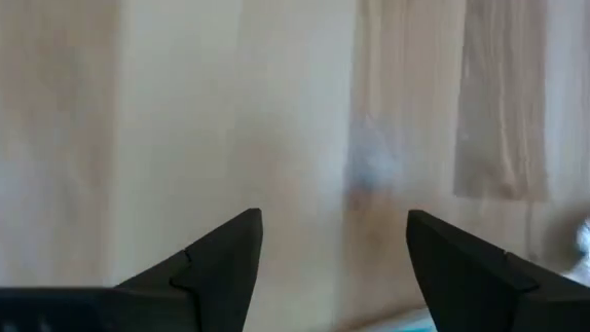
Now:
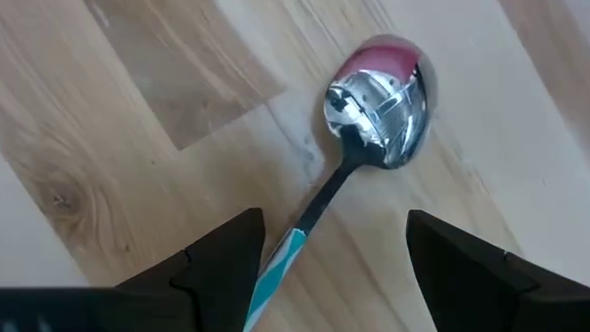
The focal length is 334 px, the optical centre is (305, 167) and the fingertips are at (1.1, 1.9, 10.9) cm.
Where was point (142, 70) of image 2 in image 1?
[468, 128]
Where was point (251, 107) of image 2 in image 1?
[518, 198]
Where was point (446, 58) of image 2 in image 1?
out of view
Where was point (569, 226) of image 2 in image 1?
out of view
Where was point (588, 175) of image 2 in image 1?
out of view
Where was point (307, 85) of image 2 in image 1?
[565, 208]
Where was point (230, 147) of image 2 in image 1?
[486, 216]
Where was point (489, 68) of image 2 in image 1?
out of view
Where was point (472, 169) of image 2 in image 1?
out of view
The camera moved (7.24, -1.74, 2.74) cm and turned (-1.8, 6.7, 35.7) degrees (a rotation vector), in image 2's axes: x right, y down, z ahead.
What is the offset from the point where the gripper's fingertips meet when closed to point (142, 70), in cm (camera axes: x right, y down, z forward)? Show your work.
Same point in image 1: (468, 128)
Lens distortion: small
With the camera's turn undone = (468, 128) rotated by (1.8, -6.7, -35.7) degrees = (372, 46)
Disparity in x = 372 - 142 = 230 px
Pixels from centre = 372 - 305 = 67 px
Depth = (focal length * move right - pixels from centre * move ahead) / disparity = (334 * 7.24 - 67 * 2.74) / 230 = (2418.16 - 183.58) / 230 = 2234.58 / 230 = 9.7 cm
Right of the camera = (x - centre x) * depth / focal length = (142 - 305) * 9.7 / 334 = -4.7 cm
Down from the camera = (y - centre y) * depth / focal length = (70 - 167) * 9.7 / 334 = -2.8 cm
Offset = (right, down, depth) - fingertips = (-4.7, -2.8, 9.7) - (1.1, 1.9, 10.9) = (-5.8, -4.7, -1.2) cm
Between the fingers? no
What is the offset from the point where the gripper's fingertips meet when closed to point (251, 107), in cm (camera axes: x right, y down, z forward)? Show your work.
Same point in image 1: (518, 198)
Lens distortion: small
With the camera's turn undone = (518, 198) rotated by (1.8, -6.7, -35.7) degrees = (446, 75)
Disparity in x = 446 - 251 = 195 px
Pixels from centre = 446 - 305 = 141 px
Depth = (focal length * move right - pixels from centre * move ahead) / disparity = (334 * 7.24 - 141 * 2.74) / 195 = (2418.16 - 386.34) / 195 = 2031.82 / 195 = 10.4 cm
Right of the camera = (x - centre x) * depth / focal length = (251 - 305) * 10.4 / 334 = -1.7 cm
Down from the camera = (y - centre y) * depth / focal length = (107 - 167) * 10.4 / 334 = -1.9 cm
Offset = (right, down, depth) - fingertips = (-1.7, -1.9, 10.4) - (1.1, 1.9, 10.9) = (-2.8, -3.8, -0.5) cm
Between the fingers? no
